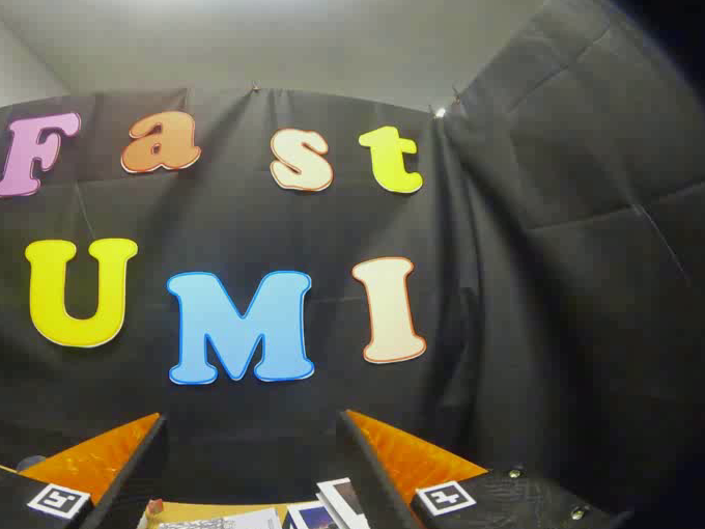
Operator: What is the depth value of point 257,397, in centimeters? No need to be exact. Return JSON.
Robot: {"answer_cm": 71}
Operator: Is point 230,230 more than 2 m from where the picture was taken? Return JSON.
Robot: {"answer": false}
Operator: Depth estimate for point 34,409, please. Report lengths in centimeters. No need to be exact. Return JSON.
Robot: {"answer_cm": 49}
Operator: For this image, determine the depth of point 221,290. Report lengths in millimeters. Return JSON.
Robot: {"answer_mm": 734}
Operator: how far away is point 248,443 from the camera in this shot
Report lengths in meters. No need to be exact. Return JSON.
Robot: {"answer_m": 0.67}
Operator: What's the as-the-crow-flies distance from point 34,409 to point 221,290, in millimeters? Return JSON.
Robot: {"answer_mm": 629}
